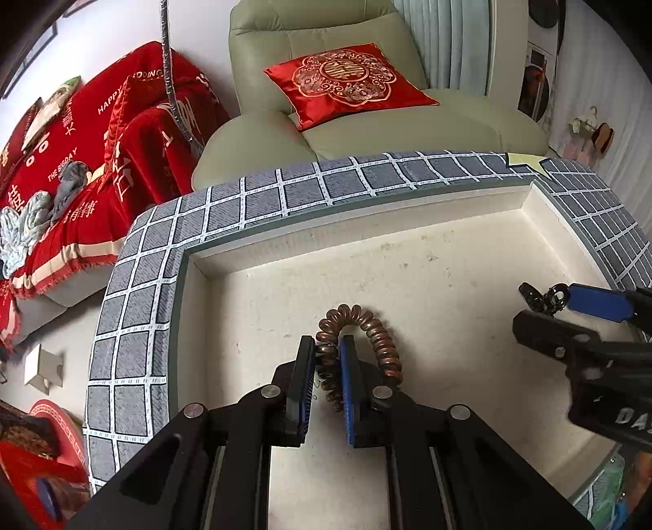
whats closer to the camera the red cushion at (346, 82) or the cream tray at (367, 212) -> the cream tray
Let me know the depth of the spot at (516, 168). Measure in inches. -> about 9.0 inches
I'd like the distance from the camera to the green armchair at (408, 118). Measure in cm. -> about 50.0 centimetres
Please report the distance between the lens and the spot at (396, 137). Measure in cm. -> about 45.9 centimetres
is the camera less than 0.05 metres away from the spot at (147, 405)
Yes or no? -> no
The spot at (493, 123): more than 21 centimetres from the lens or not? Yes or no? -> yes
